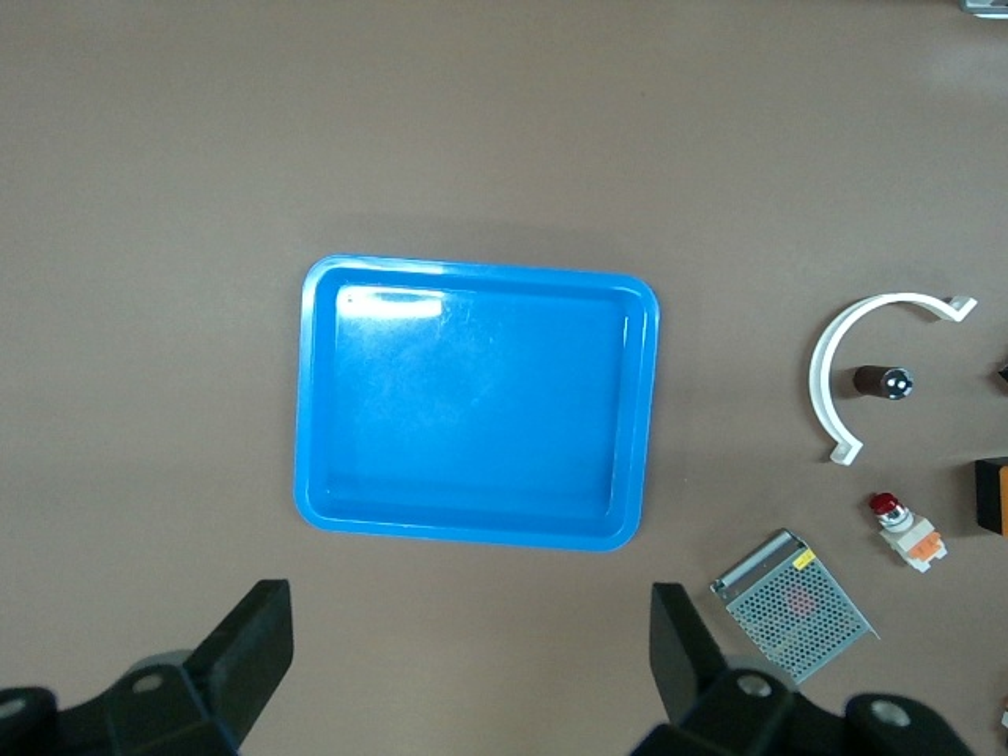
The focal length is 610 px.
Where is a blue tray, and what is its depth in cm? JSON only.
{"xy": [474, 397], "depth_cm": 60.7}
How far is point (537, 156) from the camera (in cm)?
58.8
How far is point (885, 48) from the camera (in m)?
0.58
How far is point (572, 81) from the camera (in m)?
0.58
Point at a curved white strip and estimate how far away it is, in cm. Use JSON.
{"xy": [953, 311], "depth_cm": 57.4}
